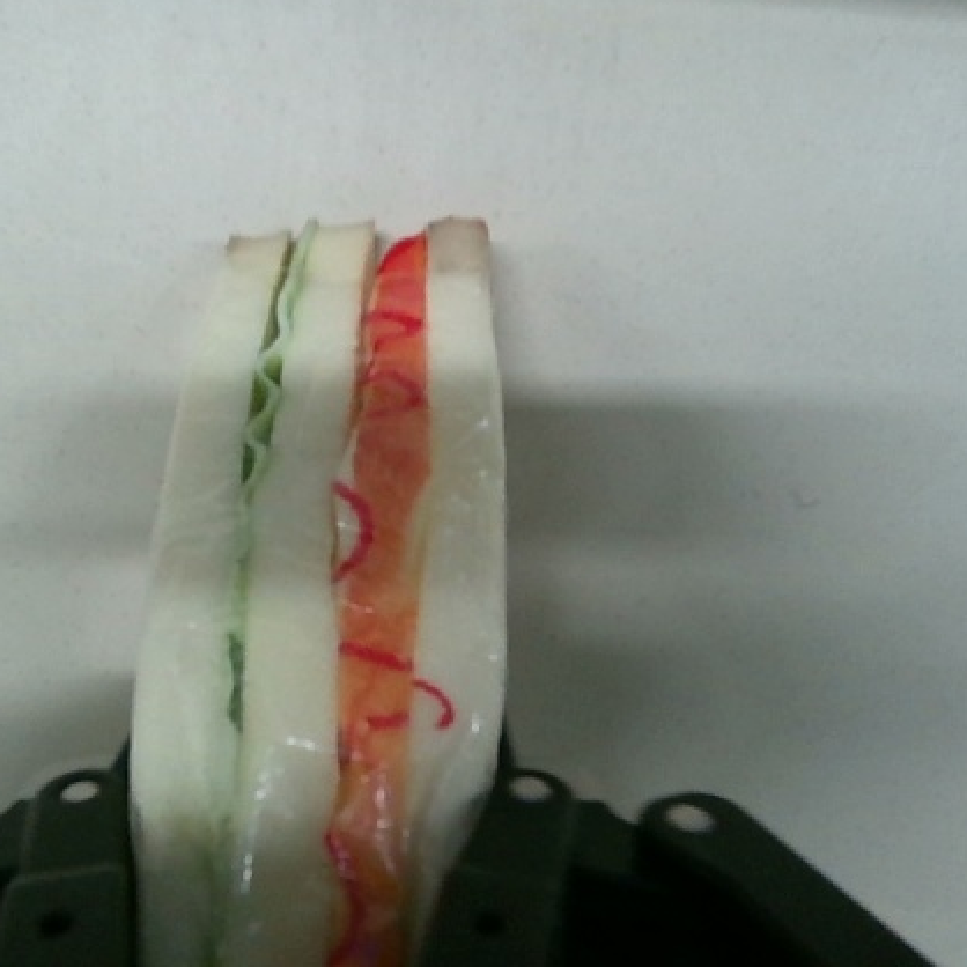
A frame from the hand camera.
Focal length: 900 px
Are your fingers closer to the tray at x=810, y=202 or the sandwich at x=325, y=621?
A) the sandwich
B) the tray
A)
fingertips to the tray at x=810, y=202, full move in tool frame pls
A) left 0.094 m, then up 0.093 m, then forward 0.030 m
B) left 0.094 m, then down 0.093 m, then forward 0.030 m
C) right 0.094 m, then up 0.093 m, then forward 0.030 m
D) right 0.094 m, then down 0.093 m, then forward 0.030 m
C)
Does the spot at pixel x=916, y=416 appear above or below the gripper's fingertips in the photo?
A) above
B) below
A)
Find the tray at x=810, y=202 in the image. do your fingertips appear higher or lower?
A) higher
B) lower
B)
